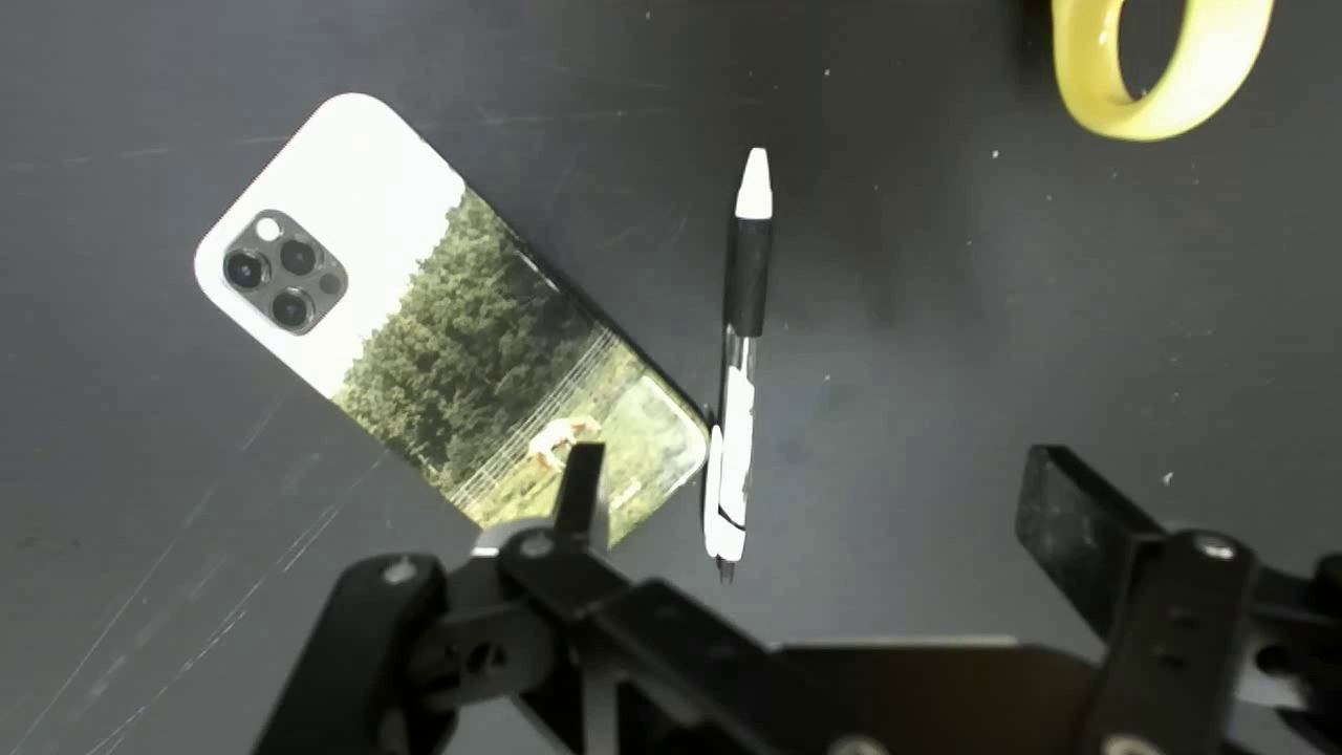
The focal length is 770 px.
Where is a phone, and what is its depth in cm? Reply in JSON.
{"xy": [461, 316], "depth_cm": 22.4}
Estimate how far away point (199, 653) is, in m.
0.263
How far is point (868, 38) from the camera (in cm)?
21.6
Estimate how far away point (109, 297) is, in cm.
22.6
